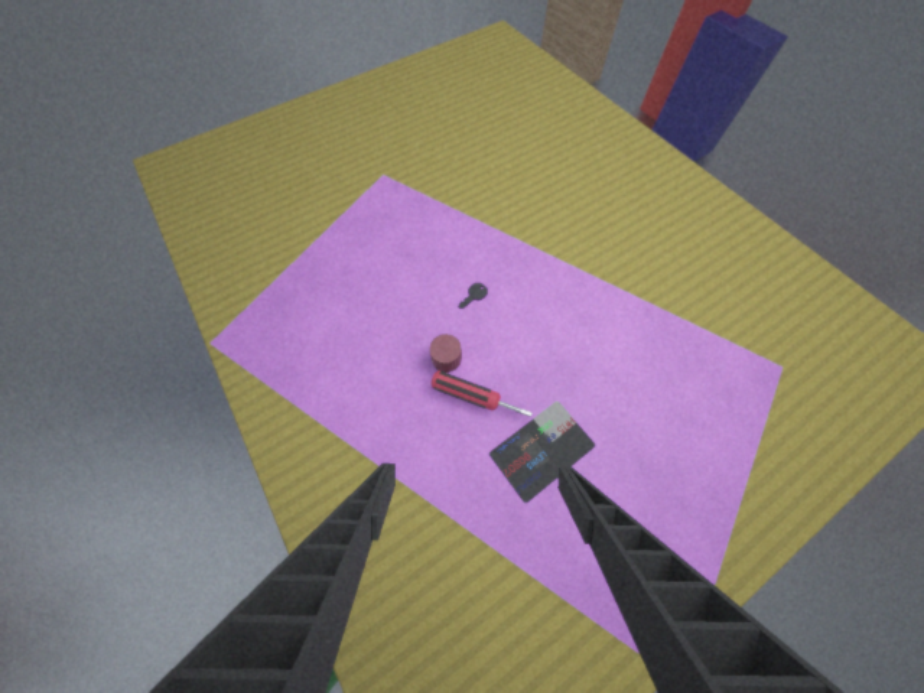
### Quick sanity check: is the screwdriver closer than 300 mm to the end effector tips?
Yes

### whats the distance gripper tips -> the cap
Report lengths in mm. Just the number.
206

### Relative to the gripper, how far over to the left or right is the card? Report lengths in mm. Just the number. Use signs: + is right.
69

